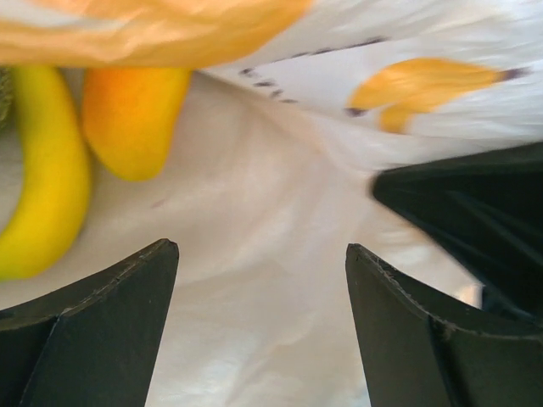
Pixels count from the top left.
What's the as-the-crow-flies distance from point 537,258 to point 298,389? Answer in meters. I get 0.229 meters.
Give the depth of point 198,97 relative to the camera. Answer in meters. 0.264 meters, roughly.
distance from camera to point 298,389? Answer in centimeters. The depth is 29.5 centimeters.
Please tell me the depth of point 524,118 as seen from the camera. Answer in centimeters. Roughly 10.9 centimeters.
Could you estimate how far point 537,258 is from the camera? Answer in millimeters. Looks like 122 millimeters.
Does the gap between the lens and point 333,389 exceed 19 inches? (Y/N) N
